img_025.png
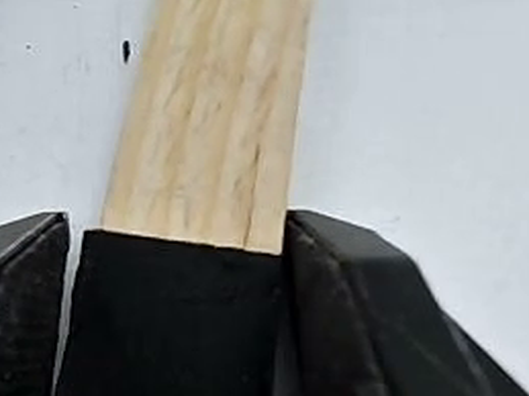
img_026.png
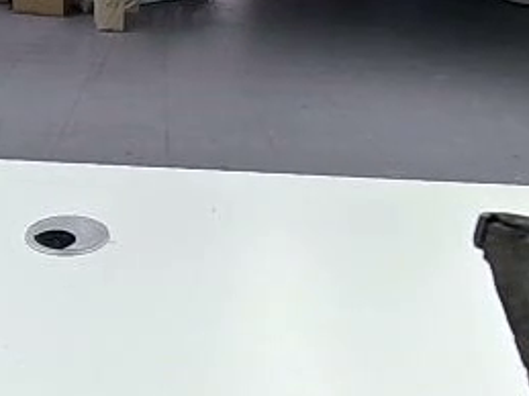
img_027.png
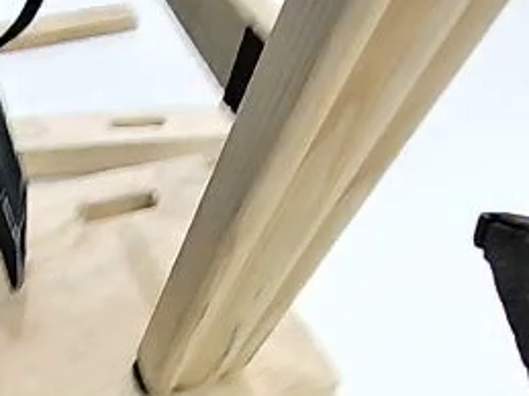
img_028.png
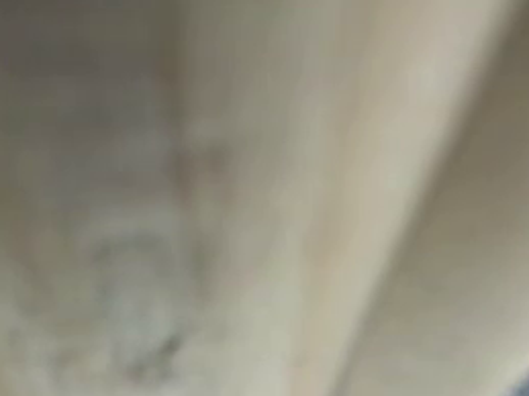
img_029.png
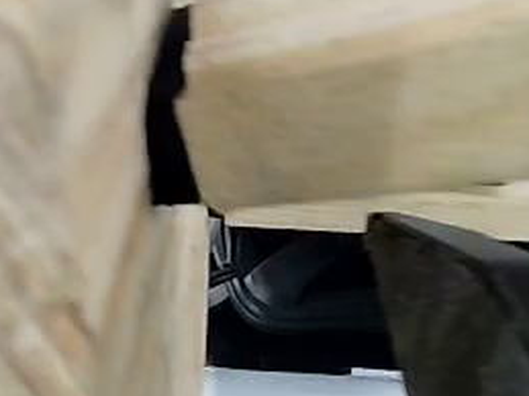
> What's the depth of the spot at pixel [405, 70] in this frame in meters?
It's about 0.063m away.
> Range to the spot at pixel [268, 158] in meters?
Looks like 0.062m.
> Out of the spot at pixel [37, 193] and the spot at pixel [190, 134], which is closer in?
Should be the spot at pixel [37, 193].
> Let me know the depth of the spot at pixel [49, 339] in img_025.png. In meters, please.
It's about 0.083m away.
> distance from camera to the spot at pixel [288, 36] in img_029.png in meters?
I'd say 0.060m.
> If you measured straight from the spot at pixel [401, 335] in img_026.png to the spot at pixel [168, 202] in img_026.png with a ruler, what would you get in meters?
Roughly 0.206m in a straight line.
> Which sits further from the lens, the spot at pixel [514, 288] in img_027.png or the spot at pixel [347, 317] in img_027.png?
The spot at pixel [347, 317] in img_027.png is further.
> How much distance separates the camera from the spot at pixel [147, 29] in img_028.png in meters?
That's 0.037m.
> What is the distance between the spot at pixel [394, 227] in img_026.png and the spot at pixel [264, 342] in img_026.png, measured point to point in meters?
approx 0.185m
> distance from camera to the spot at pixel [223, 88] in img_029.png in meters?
Maybe 0.059m.
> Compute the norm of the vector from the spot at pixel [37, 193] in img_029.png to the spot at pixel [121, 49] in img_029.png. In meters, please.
About 0.019m, straight-line.
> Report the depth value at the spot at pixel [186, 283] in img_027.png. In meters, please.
I'd say 0.166m.
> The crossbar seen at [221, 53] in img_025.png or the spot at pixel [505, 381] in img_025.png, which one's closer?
That would be the spot at pixel [505, 381] in img_025.png.
